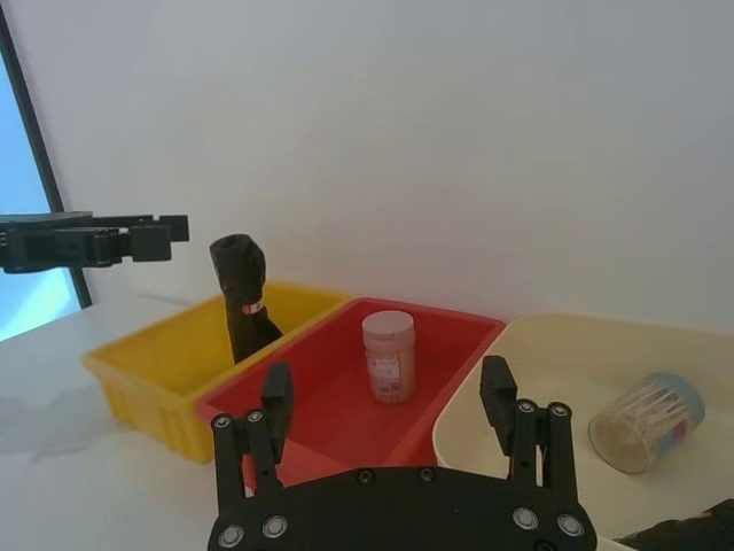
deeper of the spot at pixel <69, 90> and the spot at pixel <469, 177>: The spot at pixel <69, 90>.
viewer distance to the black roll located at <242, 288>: 46.8 cm.
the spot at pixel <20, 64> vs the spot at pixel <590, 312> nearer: The spot at pixel <590, 312>.
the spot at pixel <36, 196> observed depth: 86.4 cm.
